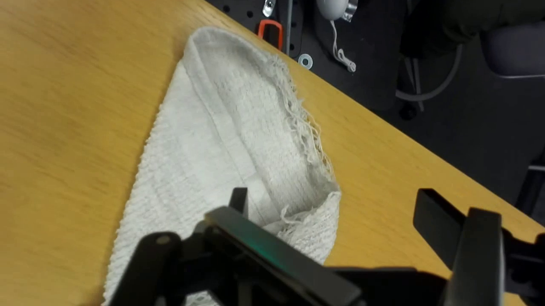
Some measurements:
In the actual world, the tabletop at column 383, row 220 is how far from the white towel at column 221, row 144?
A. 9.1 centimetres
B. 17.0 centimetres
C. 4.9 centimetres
B
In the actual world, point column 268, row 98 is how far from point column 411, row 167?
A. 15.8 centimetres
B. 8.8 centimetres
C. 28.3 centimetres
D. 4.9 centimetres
A
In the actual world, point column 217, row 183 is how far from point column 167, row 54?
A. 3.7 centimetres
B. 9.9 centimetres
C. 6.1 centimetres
B
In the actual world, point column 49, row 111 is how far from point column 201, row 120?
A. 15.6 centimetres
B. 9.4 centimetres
B
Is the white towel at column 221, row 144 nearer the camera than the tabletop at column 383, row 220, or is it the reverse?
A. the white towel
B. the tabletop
A
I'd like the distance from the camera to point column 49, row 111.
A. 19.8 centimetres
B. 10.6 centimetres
A
